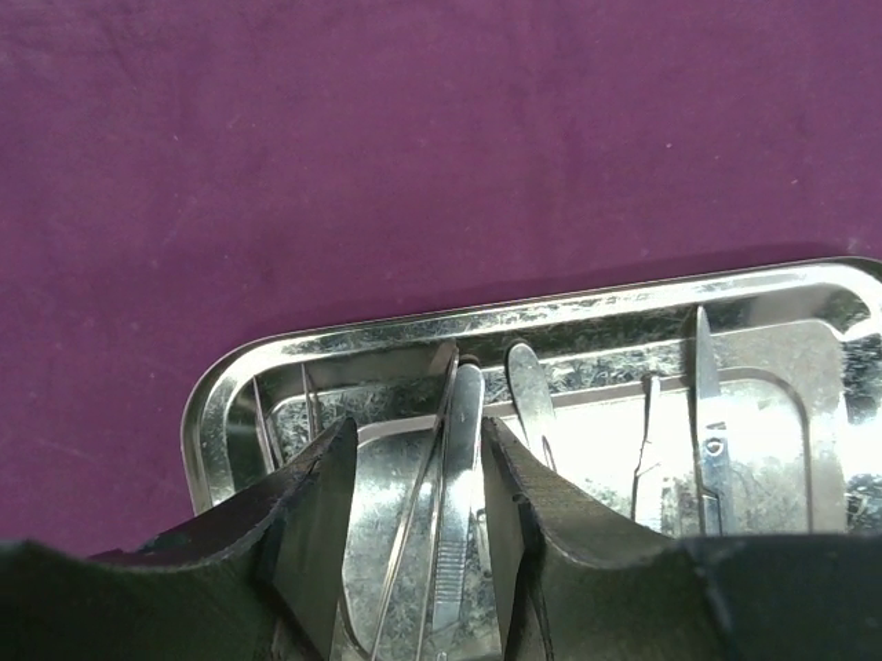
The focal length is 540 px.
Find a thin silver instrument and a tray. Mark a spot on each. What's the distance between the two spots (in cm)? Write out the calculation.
Thin silver instrument: pixel (528, 384), depth ≈ 17.8 cm
Tray: pixel (797, 327), depth ≈ 18.2 cm
Difference across the image ≈ 9.5 cm
Depth difference = 18.2 - 17.8 = 0.4 cm
Total distance = √(difference across the image² + depth difference²) = √(9.5² + 0.4²) = 9.5 cm
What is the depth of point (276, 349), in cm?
16.9
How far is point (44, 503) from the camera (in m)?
0.172
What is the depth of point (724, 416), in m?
0.185
